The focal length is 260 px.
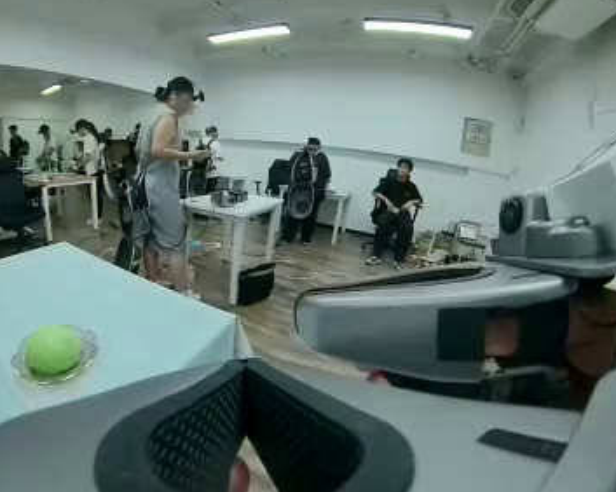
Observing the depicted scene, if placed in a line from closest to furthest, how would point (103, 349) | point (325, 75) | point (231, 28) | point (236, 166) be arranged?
point (103, 349), point (231, 28), point (325, 75), point (236, 166)

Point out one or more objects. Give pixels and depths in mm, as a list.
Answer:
- vegetable (51, 349): 290 mm

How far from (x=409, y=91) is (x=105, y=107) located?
6430mm

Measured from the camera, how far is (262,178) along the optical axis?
4.820 m

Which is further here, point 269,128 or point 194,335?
point 269,128

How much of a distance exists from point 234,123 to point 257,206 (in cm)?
344.1

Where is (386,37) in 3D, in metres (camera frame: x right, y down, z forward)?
(1.323, -3.016, 3.351)

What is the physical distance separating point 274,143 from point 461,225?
3.363 m

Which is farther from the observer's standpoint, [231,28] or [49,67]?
[231,28]

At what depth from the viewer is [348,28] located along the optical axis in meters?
3.255

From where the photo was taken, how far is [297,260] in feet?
9.968

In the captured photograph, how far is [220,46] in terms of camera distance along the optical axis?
3.899 metres

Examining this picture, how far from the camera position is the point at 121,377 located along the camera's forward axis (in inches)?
13.04

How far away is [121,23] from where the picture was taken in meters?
2.338

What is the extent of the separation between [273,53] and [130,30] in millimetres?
2326

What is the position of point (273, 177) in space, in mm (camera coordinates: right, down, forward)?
(-596, -1241, 4616)

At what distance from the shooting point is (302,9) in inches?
113.46

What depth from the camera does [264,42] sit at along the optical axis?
373.4 cm
